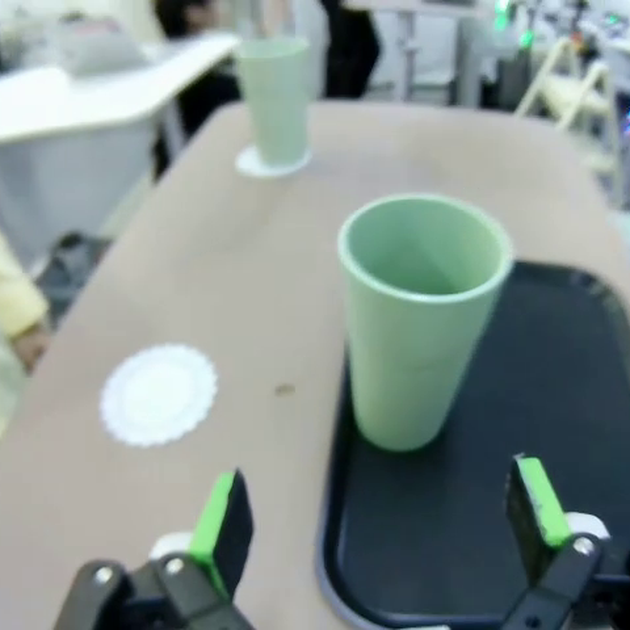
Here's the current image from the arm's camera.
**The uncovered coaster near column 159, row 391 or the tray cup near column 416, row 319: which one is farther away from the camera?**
the uncovered coaster

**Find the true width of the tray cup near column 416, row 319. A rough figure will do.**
76 millimetres

